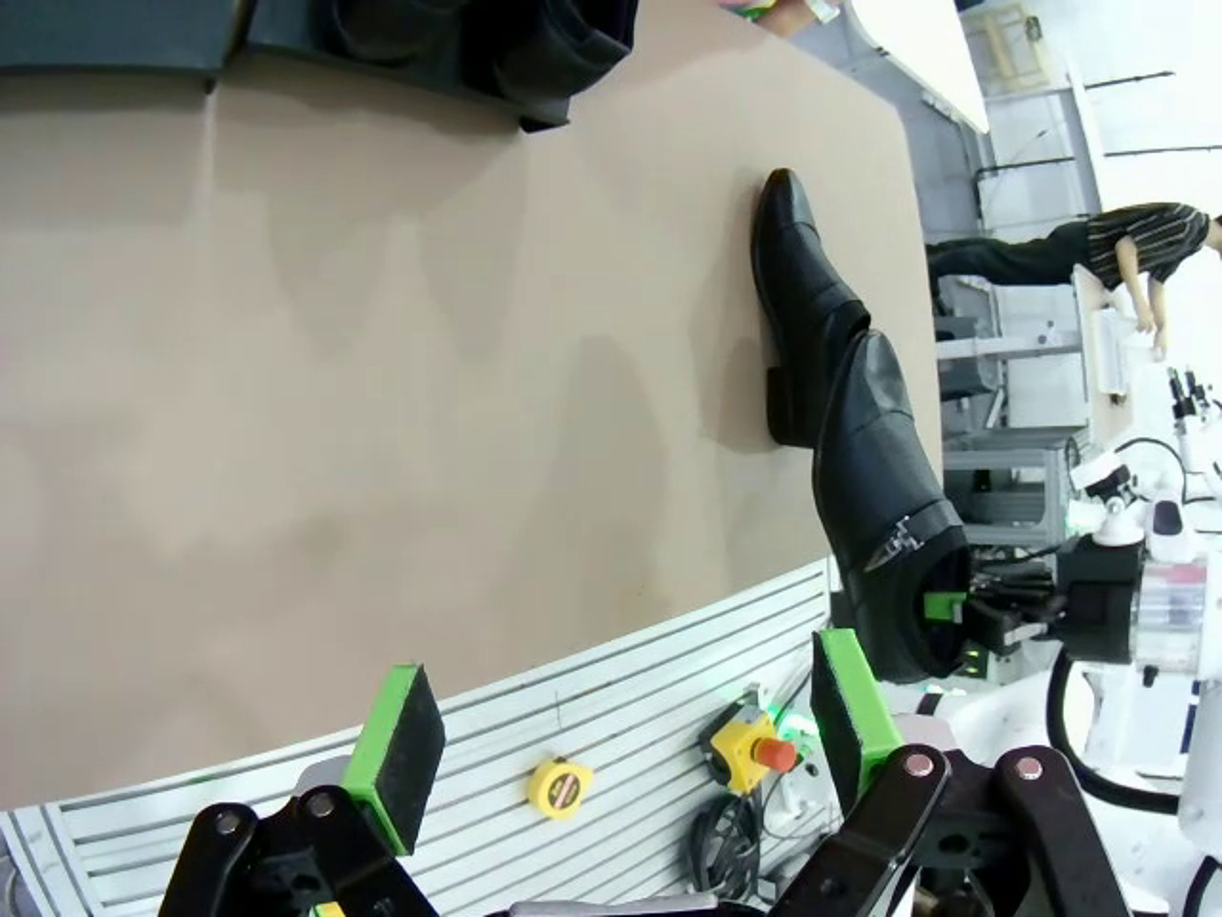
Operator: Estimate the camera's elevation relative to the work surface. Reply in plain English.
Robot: The camera is 39.5 cm above the work surface.
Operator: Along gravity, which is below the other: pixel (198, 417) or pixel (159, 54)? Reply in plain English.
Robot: Of pixel (198, 417) and pixel (159, 54), pixel (198, 417) is lower.
